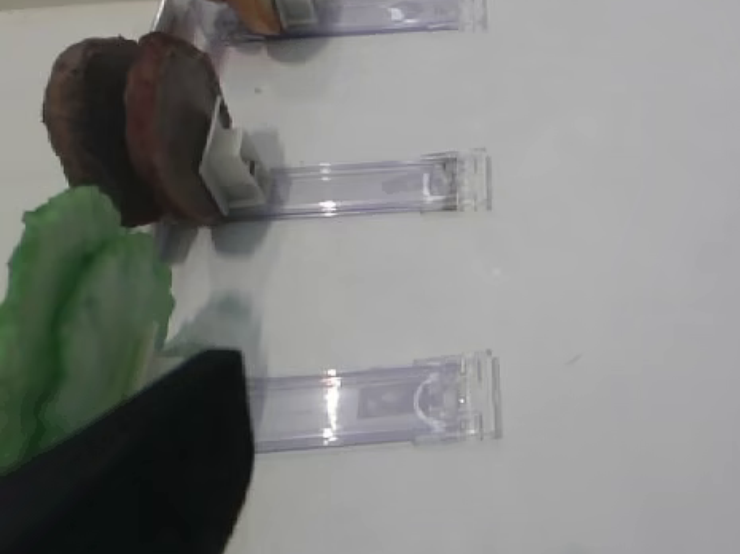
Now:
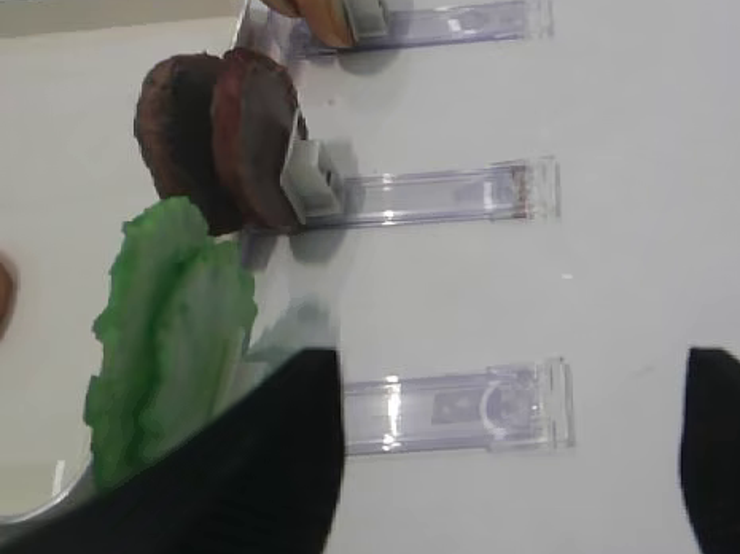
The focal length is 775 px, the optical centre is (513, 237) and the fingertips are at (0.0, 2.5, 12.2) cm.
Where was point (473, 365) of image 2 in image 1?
[399, 358]
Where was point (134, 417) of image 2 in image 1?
[35, 413]
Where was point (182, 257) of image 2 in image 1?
[89, 248]
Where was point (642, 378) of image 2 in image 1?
[572, 370]
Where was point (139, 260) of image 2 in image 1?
[41, 251]
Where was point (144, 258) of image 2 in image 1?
[46, 250]
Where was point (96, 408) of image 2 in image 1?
out of view
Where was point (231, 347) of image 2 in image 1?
[144, 342]
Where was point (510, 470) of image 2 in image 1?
[436, 463]
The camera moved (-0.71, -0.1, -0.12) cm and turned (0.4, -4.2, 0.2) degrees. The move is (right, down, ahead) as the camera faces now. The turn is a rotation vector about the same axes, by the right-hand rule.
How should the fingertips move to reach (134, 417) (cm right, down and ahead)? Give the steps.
Match in image 1: (35, 413)
Lens distortion: small
With the camera's turn undone = (35, 413) rotated by (-0.4, 4.2, -0.2) degrees = (110, 413)
Parallax in x = 110 - 134 = -24 px
Pixels from centre = 110 - 513 = -403 px
Depth = (focal length × move right - pixels from centre × move ahead) / parallax = (775 × (-0.71) - (-403) × (-0.12)) / (-24) = (-550.25 - 48.36) / (-24) = -598.61 / (-24) = 24.9 cm
Right of the camera = (x - centre x) × depth / focal length = (134 - 513) × 24.9 / 775 = -12.2 cm
Down from the camera = (y - centre y) × depth / focal length = (417 - 237) × 24.9 / 775 = 5.8 cm
Offset = (right, down, depth) - fingertips = (-12.2, 5.8, 24.9) - (0.0, 2.5, 12.2) = (-12.2, 3.3, 12.7) cm
Between the fingers? no
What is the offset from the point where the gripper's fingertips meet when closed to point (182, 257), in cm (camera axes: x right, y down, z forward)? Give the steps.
Match in image 1: (89, 248)
Lens distortion: small, but the shift is too small to rely on once the turn is undone
Depth by eye ≈ 29.3 cm
Right of the camera = (x - centre x) × depth / focal length = (182 - 513) × 29.3 / 775 = -12.5 cm
Down from the camera = (y - centre y) × depth / focal length = (257 - 237) × 29.3 / 775 = 0.8 cm
Offset = (right, down, depth) - fingertips = (-12.5, 0.8, 29.3) - (0.0, 2.5, 12.2) = (-12.5, -1.7, 17.1) cm
Between the fingers? no
